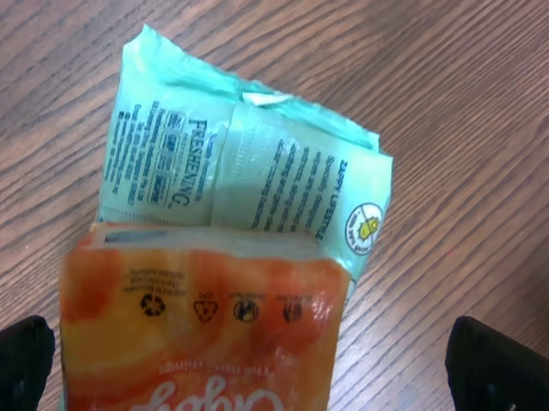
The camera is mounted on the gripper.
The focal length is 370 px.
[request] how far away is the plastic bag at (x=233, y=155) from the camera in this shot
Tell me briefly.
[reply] Somewhere near 8.5 cm.
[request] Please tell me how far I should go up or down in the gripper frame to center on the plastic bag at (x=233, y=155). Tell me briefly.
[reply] 4.5 cm up relative to the gripper axis.
